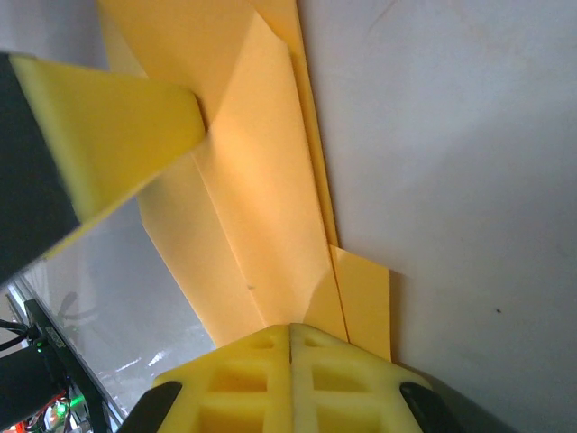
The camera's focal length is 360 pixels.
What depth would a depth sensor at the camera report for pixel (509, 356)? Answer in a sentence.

The range from the camera to pixel (509, 356) is 2.3 inches.

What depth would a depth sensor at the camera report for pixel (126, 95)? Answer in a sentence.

The range from the camera to pixel (126, 95) is 3.1 inches.

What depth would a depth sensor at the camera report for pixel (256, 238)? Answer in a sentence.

The range from the camera to pixel (256, 238) is 3.7 inches.

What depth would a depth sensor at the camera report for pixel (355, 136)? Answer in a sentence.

The range from the camera to pixel (355, 136) is 2.7 inches.

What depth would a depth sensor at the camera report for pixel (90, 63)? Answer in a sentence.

The range from the camera to pixel (90, 63) is 5.7 inches.

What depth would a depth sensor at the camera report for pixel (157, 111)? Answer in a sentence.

The range from the camera to pixel (157, 111) is 3.3 inches.

